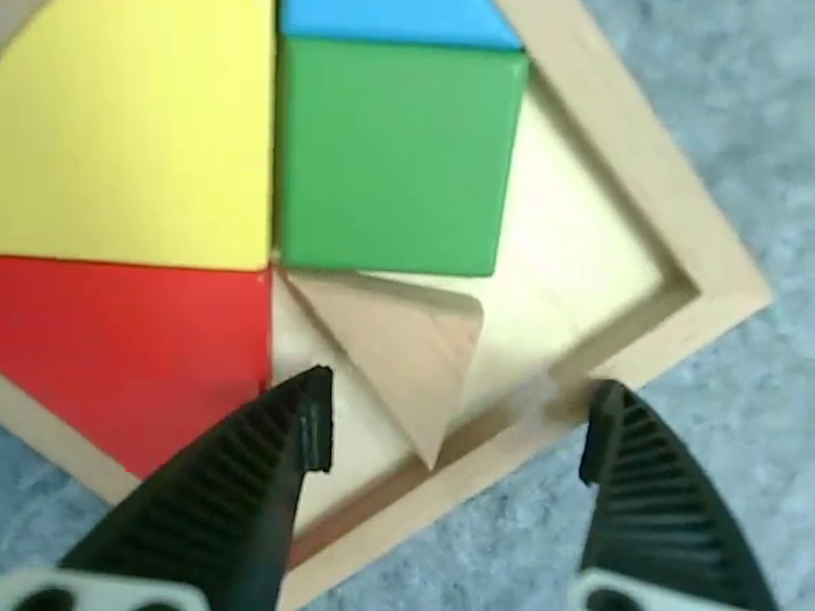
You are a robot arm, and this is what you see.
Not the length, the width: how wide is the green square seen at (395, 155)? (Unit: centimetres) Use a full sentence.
To fit around the green square seen at (395, 155), the fingers should spread 3.6 centimetres.
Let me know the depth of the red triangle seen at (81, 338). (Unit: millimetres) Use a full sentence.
Looking through the camera, the red triangle seen at (81, 338) is about 117 millimetres away.
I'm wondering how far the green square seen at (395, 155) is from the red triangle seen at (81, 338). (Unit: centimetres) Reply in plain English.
Straight-line distance, the red triangle seen at (81, 338) to the green square seen at (395, 155): 6.5 centimetres.
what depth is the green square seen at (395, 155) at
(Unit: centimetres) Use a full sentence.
The distance from the camera to the green square seen at (395, 155) is 10.2 centimetres.
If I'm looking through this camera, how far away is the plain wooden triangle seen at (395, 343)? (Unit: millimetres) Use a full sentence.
The plain wooden triangle seen at (395, 343) lies at roughly 115 millimetres from the camera.
